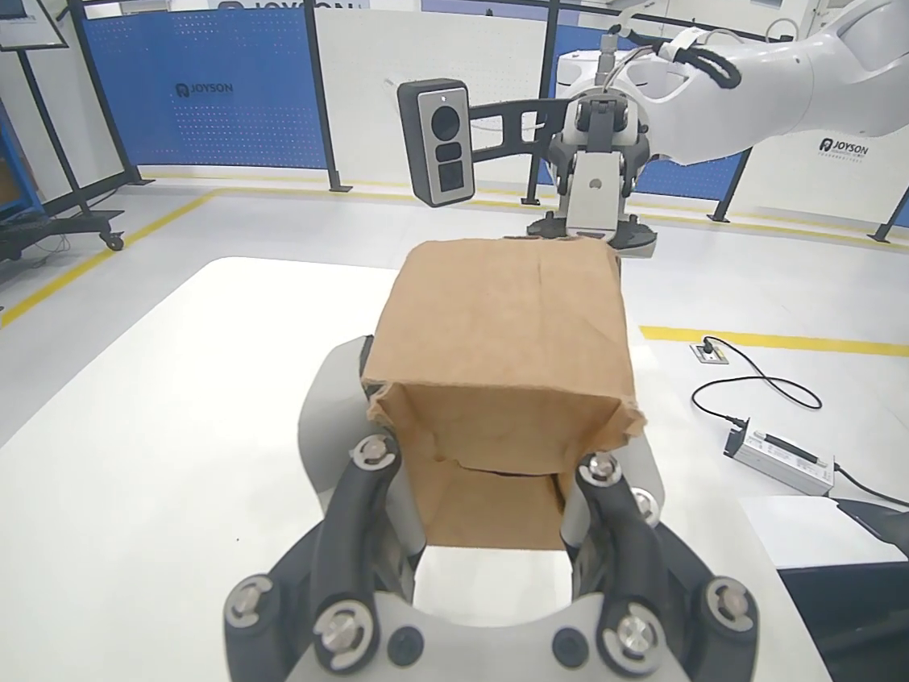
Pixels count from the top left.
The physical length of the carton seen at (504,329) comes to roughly 10.3 cm.
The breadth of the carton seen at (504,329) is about 6.7 cm.
